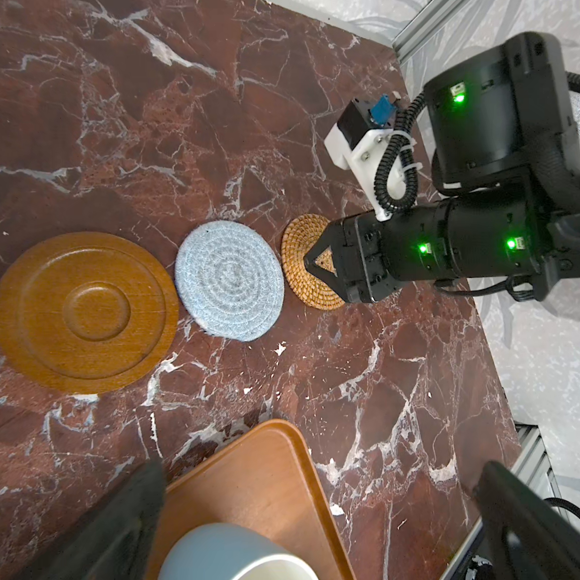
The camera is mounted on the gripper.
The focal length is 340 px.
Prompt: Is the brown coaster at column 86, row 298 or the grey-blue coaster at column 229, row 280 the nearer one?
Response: the brown coaster

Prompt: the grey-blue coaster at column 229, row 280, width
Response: about 103 mm

